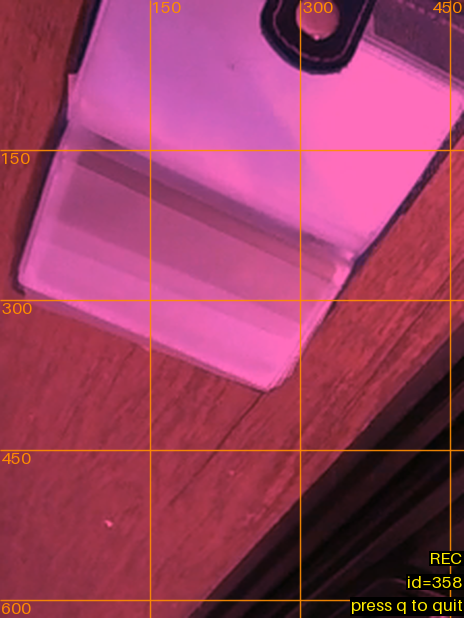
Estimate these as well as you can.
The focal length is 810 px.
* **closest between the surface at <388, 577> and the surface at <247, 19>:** surface at <247, 19>
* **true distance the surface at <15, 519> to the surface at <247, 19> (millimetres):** 311
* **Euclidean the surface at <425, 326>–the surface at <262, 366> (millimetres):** 58
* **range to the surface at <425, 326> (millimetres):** 276
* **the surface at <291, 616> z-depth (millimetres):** 436
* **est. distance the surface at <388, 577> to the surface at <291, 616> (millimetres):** 86
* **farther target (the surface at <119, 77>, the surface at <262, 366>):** surface at <262, 366>
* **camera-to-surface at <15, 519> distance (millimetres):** 424
